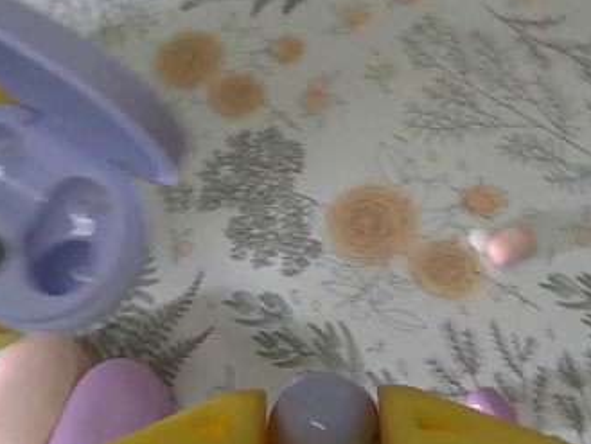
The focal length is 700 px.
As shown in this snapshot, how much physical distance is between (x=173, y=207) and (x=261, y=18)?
4.96 inches

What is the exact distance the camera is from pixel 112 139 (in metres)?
0.147

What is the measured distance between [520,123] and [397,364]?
0.135m

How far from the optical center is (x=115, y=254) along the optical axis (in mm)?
143

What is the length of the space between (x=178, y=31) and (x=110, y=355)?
0.622ft

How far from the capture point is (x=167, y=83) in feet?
1.287

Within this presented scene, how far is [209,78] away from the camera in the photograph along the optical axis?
38.9 cm

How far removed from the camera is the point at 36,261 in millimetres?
145

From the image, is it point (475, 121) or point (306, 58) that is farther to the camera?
point (306, 58)

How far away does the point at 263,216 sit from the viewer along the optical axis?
1.142 ft

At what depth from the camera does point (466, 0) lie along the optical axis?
1.254 ft

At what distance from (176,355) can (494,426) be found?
26.0 cm

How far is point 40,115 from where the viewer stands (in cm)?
15.6

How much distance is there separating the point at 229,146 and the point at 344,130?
0.061 metres

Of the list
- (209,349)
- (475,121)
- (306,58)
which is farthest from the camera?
(306,58)

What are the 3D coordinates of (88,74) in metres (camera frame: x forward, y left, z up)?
(0.120, 0.036, 0.025)

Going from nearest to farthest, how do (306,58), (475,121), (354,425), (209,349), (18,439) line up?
(354,425)
(18,439)
(209,349)
(475,121)
(306,58)

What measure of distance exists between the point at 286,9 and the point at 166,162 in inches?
11.51

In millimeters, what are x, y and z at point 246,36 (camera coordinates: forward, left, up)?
(397, 28, 107)

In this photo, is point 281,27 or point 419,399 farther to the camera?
point 281,27

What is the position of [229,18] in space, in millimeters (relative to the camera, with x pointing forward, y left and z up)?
(405, 39, 120)

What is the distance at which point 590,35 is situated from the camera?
360mm

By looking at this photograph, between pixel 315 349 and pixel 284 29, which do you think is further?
pixel 284 29
